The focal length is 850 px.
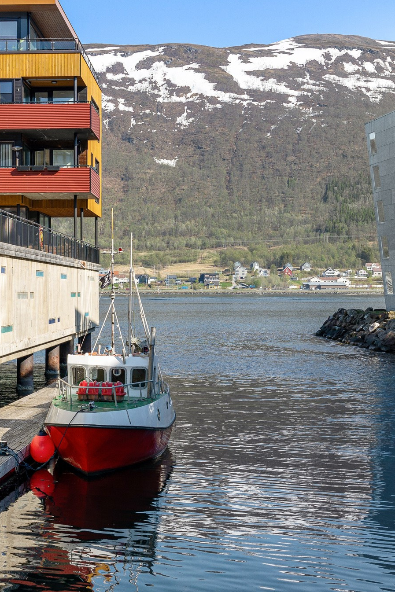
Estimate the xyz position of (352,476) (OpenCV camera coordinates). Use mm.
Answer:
(4907, 5729, 27419)

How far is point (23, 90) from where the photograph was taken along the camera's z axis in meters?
48.7

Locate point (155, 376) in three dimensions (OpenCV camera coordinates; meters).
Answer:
(-1.51, 2.92, 30.67)

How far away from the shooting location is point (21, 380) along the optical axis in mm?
44925

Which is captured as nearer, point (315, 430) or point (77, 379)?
point (77, 379)

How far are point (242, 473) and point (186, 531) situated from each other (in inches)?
291

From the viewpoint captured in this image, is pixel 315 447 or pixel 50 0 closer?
pixel 315 447

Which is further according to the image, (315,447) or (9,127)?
(9,127)

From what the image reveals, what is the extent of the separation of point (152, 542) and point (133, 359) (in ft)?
35.6

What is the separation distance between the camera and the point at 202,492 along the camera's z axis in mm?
24708

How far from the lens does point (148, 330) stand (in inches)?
2275

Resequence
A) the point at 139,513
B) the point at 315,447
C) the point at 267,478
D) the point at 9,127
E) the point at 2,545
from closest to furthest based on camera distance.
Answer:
the point at 2,545, the point at 139,513, the point at 267,478, the point at 315,447, the point at 9,127

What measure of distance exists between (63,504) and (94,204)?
3785 centimetres

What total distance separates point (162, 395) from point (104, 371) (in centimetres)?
222

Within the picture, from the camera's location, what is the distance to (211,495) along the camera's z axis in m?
24.3

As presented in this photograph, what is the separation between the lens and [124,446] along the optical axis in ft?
86.2

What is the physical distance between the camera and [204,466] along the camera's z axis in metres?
28.6

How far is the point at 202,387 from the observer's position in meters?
52.2

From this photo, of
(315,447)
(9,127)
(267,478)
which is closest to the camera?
(267,478)

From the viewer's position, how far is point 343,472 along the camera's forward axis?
91.6 feet

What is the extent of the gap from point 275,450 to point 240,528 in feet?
37.2

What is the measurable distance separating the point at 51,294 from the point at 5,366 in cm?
1901

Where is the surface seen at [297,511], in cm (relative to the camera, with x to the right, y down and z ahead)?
(262, 566, 2249)
